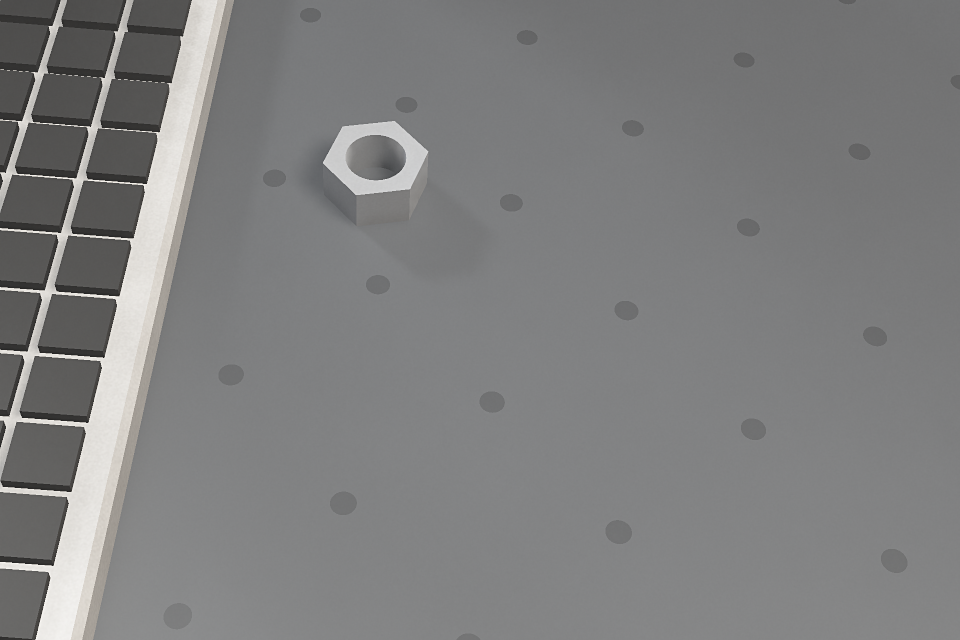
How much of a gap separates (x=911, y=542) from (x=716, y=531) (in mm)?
48

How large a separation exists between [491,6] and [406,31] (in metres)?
0.029

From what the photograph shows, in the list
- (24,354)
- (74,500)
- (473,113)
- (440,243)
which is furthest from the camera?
(473,113)

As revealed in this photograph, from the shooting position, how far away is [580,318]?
0.407m

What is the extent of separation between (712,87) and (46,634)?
9.97 inches

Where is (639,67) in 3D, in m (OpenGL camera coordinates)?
(0.049, 0.078, -0.464)

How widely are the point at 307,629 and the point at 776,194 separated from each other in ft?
0.615

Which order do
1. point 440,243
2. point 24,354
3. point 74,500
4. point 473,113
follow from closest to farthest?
1. point 74,500
2. point 24,354
3. point 440,243
4. point 473,113

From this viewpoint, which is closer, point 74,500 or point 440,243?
point 74,500

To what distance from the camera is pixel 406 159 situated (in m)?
0.418

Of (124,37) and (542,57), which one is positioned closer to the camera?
(124,37)

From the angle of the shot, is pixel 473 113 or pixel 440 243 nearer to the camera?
pixel 440 243

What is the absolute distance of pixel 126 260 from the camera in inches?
15.32

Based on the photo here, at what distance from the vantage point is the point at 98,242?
39.0 cm

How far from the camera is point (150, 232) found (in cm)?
39.7

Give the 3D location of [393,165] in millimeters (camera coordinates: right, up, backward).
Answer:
(-25, 44, -431)

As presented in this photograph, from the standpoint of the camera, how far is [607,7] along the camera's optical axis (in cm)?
47.9

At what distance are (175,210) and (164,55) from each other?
0.055m

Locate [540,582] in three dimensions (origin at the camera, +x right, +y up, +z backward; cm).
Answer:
(1.4, -6.3, -36.0)

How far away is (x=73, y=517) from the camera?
13.66 inches

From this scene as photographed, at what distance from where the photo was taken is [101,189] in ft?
1.315

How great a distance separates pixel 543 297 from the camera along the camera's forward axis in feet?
1.345

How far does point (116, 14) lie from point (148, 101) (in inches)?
1.45
